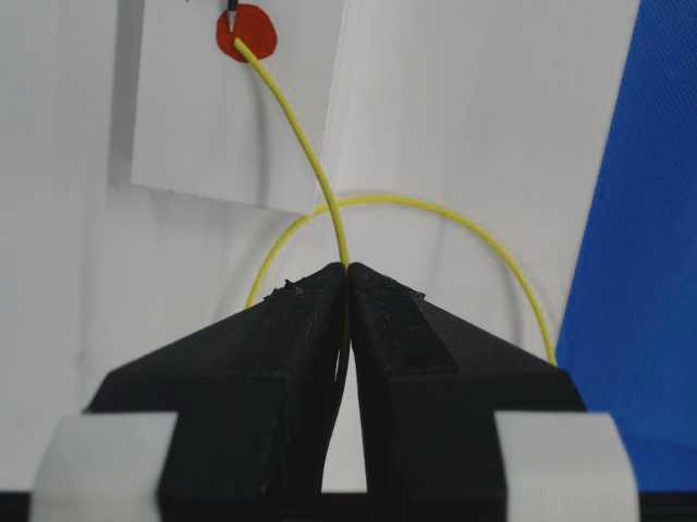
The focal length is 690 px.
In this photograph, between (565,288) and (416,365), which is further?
(565,288)

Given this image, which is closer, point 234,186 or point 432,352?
point 432,352

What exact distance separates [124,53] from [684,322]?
8.04 inches

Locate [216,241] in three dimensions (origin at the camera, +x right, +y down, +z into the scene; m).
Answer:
(-0.038, -0.005, 0.221)

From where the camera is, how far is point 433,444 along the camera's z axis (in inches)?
2.68

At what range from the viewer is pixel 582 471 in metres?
0.06

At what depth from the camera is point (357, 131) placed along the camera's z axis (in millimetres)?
213

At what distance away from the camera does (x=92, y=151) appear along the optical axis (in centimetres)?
21.4

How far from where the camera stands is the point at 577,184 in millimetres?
218

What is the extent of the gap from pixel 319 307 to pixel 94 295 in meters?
0.13

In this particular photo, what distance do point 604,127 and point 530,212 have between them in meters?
0.03

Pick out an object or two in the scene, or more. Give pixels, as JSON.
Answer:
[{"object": "solder", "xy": [301, 135]}]

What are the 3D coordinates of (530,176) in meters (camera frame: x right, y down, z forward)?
(0.061, -0.025, 0.217)

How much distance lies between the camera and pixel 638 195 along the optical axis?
22.7cm

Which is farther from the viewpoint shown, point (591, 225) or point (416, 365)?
point (591, 225)

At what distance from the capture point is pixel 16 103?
210 millimetres

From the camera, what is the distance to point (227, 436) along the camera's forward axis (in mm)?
68

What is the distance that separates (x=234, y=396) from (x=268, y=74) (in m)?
0.13
